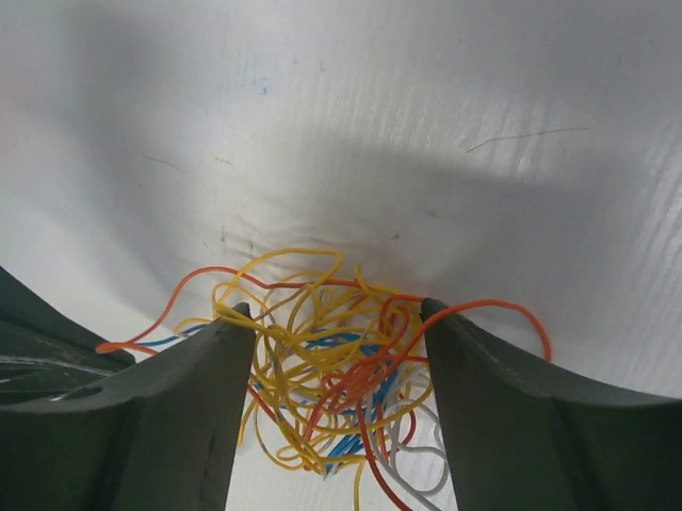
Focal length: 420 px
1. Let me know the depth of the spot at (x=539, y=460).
Approx. 6.4 cm.
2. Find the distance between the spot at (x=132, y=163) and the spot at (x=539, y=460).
Approx. 21.7 cm.
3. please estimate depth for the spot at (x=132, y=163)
Approx. 21.1 cm.
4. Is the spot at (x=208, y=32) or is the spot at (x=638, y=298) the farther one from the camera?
The spot at (x=208, y=32).
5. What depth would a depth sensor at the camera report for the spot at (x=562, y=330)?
Approx. 13.3 cm.
